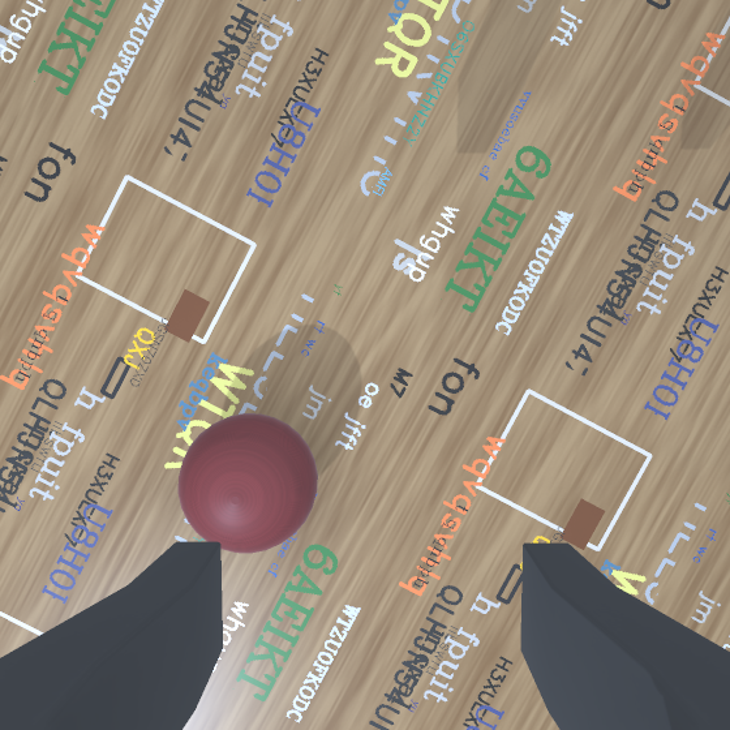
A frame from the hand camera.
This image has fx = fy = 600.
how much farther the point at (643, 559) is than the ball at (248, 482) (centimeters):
5.6
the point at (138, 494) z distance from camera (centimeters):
26.3
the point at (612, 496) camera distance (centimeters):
26.5
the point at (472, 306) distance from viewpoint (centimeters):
26.0
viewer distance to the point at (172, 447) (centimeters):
26.2
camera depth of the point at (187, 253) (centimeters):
25.8
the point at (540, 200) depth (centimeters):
25.8
